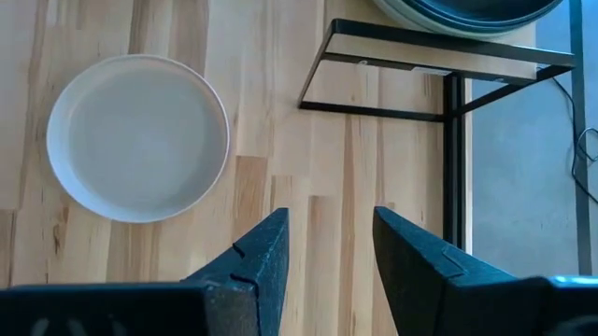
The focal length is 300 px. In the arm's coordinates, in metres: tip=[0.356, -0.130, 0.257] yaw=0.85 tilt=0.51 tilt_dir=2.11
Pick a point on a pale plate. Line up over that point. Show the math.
Pale plate: pixel (140, 136)
Where the gripper would land: (276, 210)
Gap right in the picture ~ -0.158 m
Gap up in the picture ~ 0.083 m
Picture right, in the arm's axes = (cos(yaw), sin(yaw)) = (cos(0.85), sin(0.85)) = (0.660, 0.751)
Picture up, in the arm's axes = (-sin(yaw), cos(yaw)) = (-0.751, 0.660)
Move = gap right * picture right + gap up * picture up = -0.158 * (0.660, 0.751) + 0.083 * (-0.751, 0.660) = (-0.167, -0.064) m
Target = tip + move = (0.356, -0.130) + (-0.167, -0.064) = (0.189, -0.194) m
Distance to move = sqrt((-0.167)**2 + (-0.064)**2) = 0.179 m
Lined up to begin with (within 0.02 m)? 0.179 >= 0.02, so no
